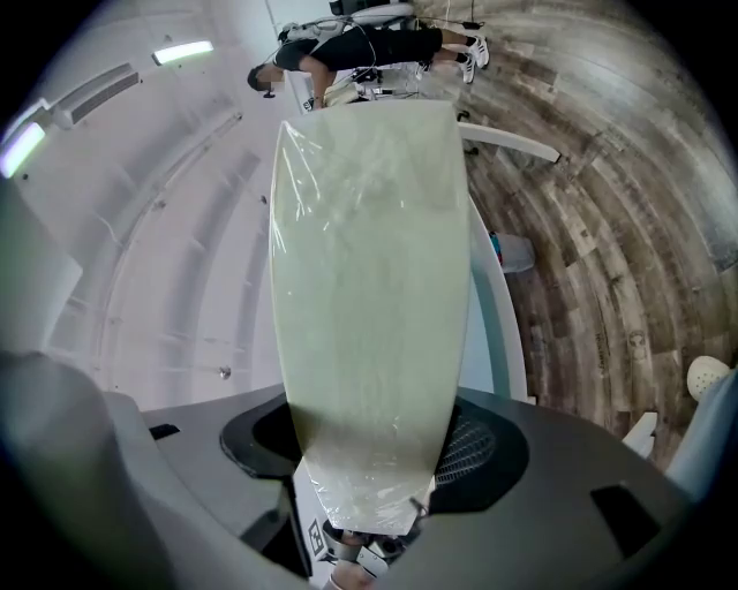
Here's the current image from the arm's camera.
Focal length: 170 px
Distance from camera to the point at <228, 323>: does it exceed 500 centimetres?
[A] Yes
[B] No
B

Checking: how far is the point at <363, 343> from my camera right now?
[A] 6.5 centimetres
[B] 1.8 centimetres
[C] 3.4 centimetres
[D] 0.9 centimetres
A

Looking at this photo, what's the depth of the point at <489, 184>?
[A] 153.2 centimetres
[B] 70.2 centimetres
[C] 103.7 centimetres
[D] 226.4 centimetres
C

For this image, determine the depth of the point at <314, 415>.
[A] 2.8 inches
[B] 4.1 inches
A

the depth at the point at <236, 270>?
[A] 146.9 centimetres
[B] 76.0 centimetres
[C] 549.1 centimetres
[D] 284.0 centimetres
D

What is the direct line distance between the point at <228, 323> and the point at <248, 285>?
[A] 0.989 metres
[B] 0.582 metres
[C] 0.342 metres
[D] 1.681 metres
A

